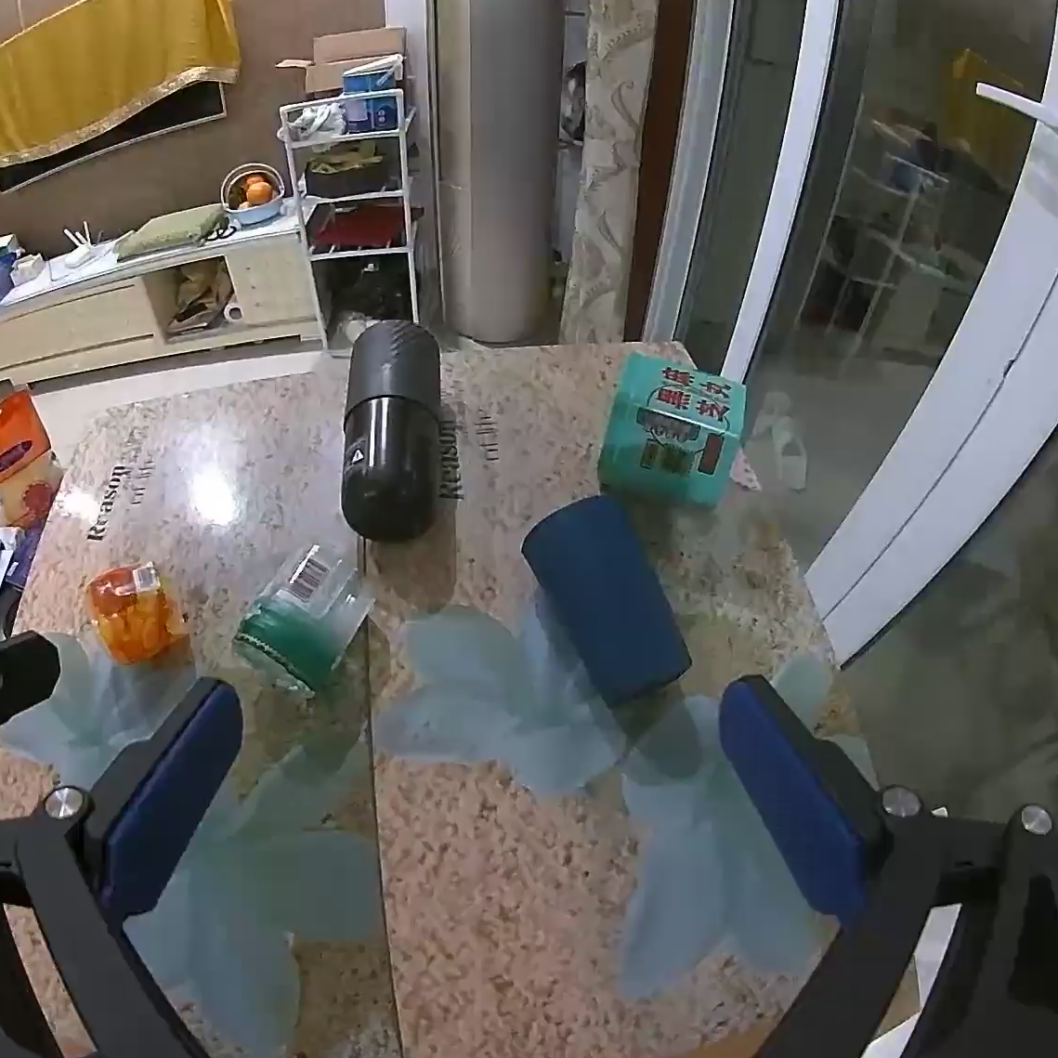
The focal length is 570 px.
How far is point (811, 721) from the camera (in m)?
0.324
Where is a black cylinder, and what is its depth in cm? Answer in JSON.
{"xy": [388, 477], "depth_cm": 37.5}
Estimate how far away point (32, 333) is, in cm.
158.9
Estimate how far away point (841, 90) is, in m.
0.611
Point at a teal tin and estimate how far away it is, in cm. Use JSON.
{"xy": [672, 436], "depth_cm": 36.8}
